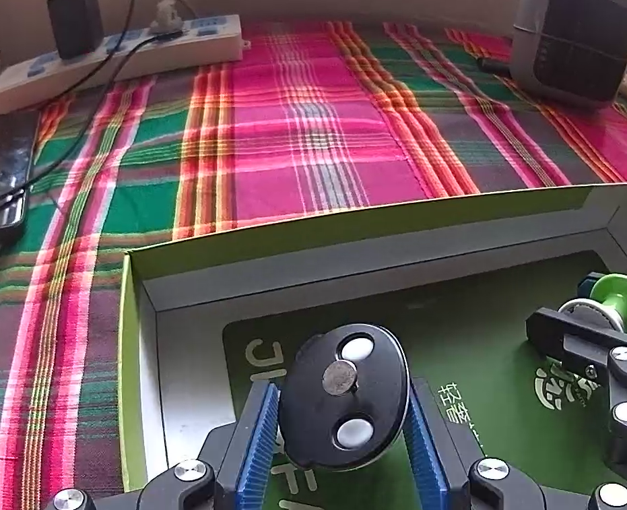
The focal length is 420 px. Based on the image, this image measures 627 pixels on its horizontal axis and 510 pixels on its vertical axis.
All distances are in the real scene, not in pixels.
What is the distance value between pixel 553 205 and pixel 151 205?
189 millimetres

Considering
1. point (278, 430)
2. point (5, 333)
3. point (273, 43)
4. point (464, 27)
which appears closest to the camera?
point (278, 430)

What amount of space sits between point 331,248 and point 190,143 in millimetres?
125

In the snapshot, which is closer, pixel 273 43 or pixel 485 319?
pixel 485 319

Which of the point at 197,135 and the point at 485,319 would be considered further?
the point at 197,135

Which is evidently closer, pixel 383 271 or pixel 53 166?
pixel 383 271

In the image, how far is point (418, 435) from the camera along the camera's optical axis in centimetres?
9.0

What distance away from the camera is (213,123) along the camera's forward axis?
243mm

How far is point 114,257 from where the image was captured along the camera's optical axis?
0.17 metres

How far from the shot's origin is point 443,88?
29.3cm

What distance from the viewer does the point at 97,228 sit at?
0.596 feet

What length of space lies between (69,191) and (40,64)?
0.21 m

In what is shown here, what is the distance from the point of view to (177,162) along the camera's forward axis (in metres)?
0.22

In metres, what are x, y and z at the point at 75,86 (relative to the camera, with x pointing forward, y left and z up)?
(0.285, 0.198, 0.142)

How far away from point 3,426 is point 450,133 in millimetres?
287

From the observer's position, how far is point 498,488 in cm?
6.5

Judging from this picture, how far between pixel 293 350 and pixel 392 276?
51 mm

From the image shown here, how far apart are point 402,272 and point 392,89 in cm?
17.8

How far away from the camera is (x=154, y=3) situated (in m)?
0.39

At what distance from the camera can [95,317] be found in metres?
0.15

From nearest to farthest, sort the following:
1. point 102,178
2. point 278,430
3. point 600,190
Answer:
point 278,430 → point 600,190 → point 102,178

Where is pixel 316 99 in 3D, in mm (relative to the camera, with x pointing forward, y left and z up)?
(274, -1, 108)

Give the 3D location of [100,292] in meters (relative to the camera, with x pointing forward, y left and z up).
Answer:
(0.158, 0.090, -0.015)
